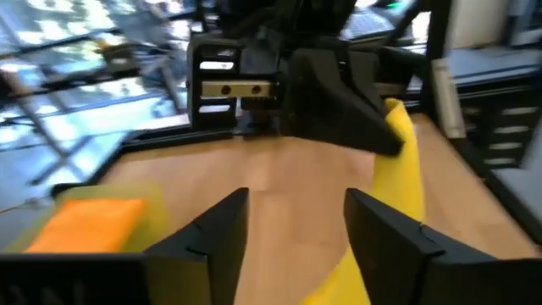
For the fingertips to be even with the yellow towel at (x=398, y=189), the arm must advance 1.1 inches.
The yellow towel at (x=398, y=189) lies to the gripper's right.
